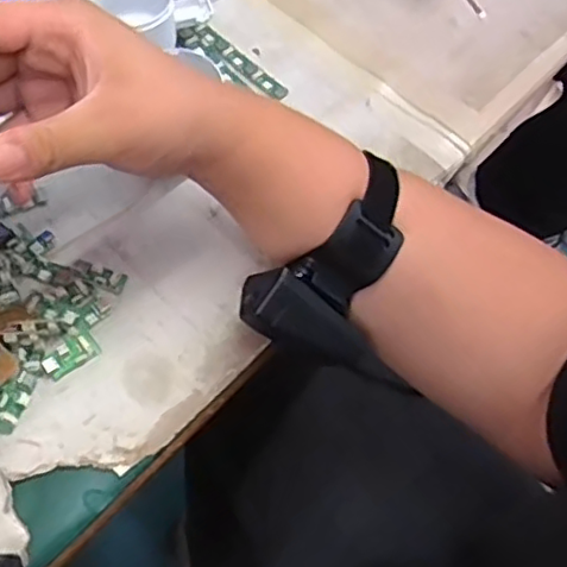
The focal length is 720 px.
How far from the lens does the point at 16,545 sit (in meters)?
0.35

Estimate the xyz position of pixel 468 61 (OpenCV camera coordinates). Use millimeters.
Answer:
(142, -172, 555)

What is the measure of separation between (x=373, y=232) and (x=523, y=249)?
10.0cm

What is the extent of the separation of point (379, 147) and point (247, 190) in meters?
0.17

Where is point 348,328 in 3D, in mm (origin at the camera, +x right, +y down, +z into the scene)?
(35, 24, 402)

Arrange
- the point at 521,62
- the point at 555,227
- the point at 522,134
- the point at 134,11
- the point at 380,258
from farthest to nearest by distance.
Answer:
the point at 555,227, the point at 522,134, the point at 521,62, the point at 134,11, the point at 380,258

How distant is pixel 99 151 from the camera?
12.07 inches

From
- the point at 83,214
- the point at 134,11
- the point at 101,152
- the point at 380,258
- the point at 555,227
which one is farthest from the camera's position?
the point at 555,227

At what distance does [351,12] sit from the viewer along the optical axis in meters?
0.57

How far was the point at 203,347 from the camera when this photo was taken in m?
0.41

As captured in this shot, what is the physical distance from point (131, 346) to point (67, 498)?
0.09m

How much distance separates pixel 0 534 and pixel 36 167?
186 millimetres

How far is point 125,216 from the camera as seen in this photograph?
1.444 feet

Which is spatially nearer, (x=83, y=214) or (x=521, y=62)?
(x=83, y=214)

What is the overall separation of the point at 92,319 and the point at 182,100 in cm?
14.9

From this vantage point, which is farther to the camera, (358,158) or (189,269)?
(189,269)

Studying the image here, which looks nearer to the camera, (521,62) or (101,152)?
(101,152)

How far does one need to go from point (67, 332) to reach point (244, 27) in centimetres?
27.5

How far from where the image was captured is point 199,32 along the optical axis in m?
0.52

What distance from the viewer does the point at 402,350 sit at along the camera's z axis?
1.384 ft

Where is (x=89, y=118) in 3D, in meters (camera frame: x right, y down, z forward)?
(-0.084, -0.072, 0.301)

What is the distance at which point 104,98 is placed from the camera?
305 millimetres

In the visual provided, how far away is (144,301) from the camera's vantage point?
424mm
